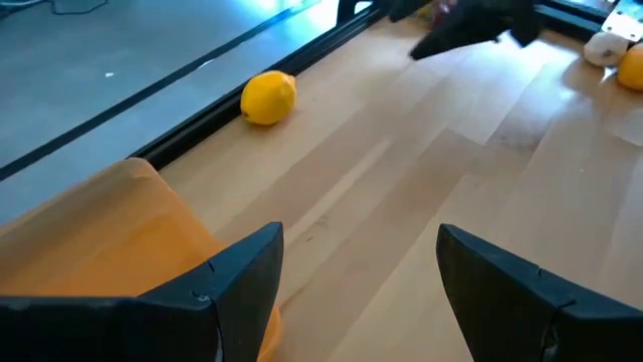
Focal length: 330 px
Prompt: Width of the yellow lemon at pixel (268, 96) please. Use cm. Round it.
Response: 6 cm

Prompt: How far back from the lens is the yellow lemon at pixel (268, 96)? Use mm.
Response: The depth is 346 mm.

